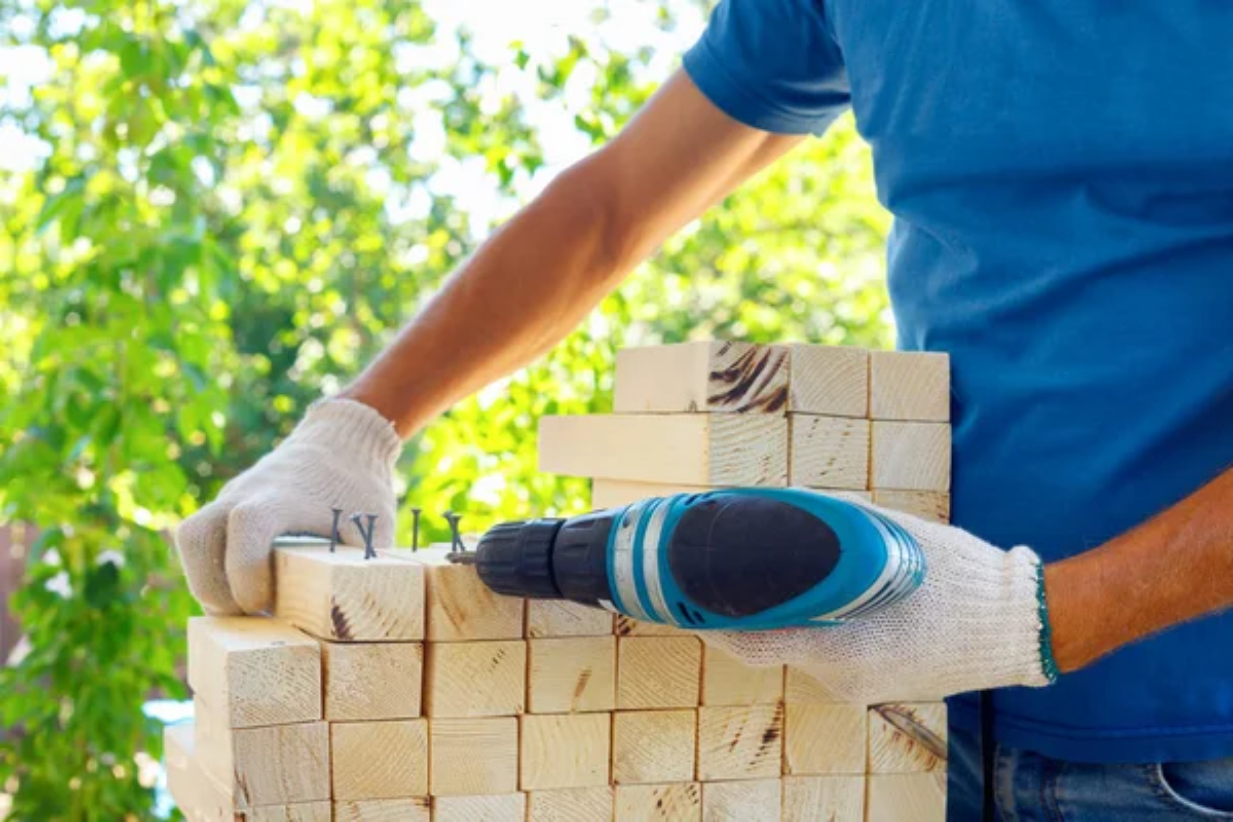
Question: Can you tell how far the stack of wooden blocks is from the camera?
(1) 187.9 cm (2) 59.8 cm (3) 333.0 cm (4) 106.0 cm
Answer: 4

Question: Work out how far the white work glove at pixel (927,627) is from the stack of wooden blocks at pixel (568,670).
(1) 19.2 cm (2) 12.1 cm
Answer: 1

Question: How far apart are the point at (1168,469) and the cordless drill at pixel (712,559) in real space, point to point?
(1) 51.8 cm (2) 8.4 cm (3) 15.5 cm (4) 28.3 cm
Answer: 4

